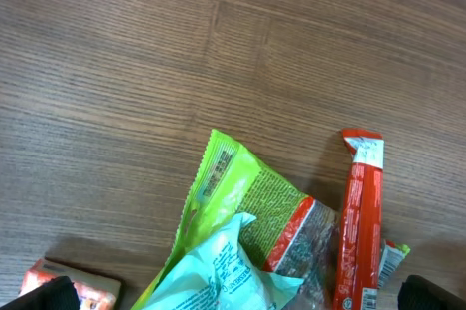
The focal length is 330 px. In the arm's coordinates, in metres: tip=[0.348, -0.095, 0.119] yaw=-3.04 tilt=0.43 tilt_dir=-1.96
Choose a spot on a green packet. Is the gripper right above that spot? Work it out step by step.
Green packet: at (237, 185)
Spot straight below the gripper: (200, 217)
Error right in the picture ≈ 0.025 m
Error up in the picture ≈ 0.021 m
Picture right, in the arm's axes = (cos(yaw), sin(yaw)) = (cos(-3.04), sin(-3.04)) = (-0.995, -0.101)
Picture up, in the arm's axes = (-sin(yaw), cos(yaw)) = (0.101, -0.995)
Move = error right * picture right + error up * picture up = 0.025 * (-0.995, -0.101) + 0.021 * (0.101, -0.995) = (-0.023, -0.023) m
New position = tip + move = (0.348, -0.095) + (-0.023, -0.023) = (0.325, -0.118) m
Length of the move = sqrt((-0.023)^2 + (-0.023)^2) = 0.033 m
Lined up (within 0.02 m)? 0.033 >= 0.02, so no
